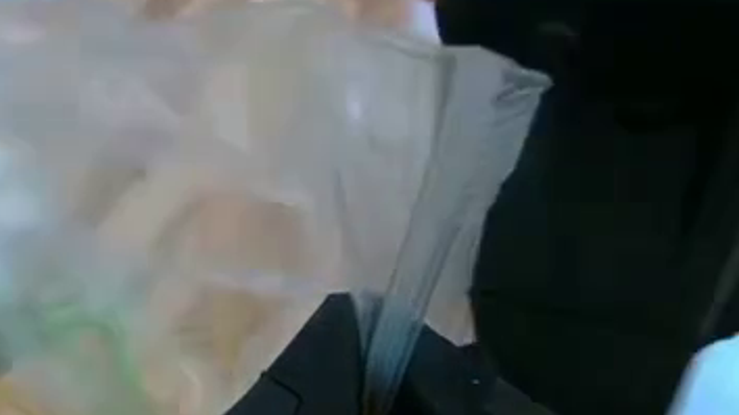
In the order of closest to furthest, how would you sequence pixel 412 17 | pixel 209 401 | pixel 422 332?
pixel 422 332 → pixel 209 401 → pixel 412 17

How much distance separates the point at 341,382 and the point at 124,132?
0.907ft

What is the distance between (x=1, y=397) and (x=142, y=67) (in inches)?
7.17

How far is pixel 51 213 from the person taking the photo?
280mm

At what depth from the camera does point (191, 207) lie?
0.315 meters

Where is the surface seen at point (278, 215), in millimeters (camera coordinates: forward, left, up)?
(339, 47, -4)

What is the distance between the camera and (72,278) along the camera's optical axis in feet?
0.883

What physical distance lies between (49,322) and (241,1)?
0.761 ft

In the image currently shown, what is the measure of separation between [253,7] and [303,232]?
15.3cm

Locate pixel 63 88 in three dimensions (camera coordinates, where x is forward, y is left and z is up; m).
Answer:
(0.314, 0.149, 0.058)

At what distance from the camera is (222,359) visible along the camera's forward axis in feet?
0.928

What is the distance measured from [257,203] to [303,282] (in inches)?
1.84

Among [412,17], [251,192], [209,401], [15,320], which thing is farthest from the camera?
[412,17]

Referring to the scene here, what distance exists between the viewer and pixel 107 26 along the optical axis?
0.347 meters

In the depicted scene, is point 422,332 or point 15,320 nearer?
point 422,332

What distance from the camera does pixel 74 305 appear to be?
10.39 inches

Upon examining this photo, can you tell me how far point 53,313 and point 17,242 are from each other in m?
0.035

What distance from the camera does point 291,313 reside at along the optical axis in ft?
1.024

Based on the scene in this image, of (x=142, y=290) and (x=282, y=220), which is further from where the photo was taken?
(x=282, y=220)

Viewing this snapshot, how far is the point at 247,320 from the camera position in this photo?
29.9 cm

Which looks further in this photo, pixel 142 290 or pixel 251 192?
pixel 251 192

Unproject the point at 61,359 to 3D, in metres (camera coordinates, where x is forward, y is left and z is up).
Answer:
(0.250, 0.120, -0.060)

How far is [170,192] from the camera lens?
1.030 ft
